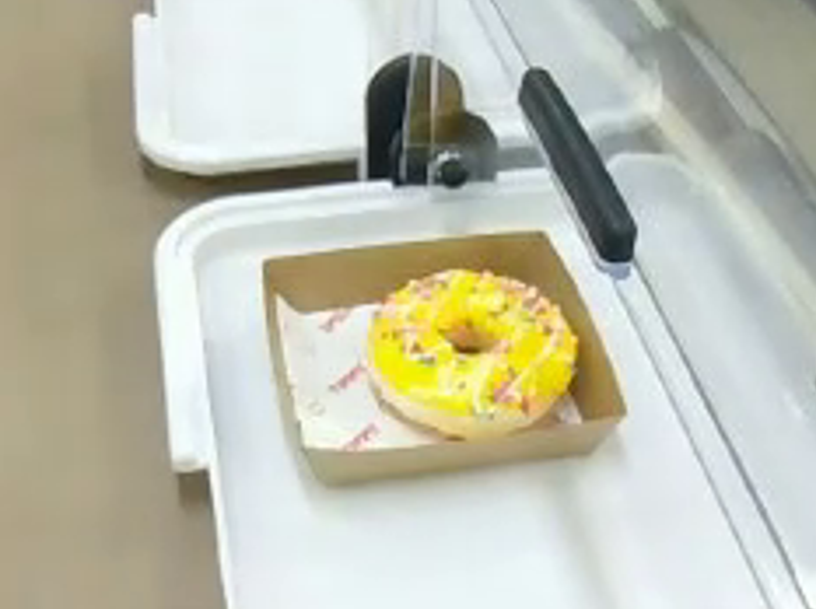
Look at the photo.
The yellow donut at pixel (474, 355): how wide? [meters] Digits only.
0.091
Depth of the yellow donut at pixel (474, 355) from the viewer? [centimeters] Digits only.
56.9
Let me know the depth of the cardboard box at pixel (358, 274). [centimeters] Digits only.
61.6
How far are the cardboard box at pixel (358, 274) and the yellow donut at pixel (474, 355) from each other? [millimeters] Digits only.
80
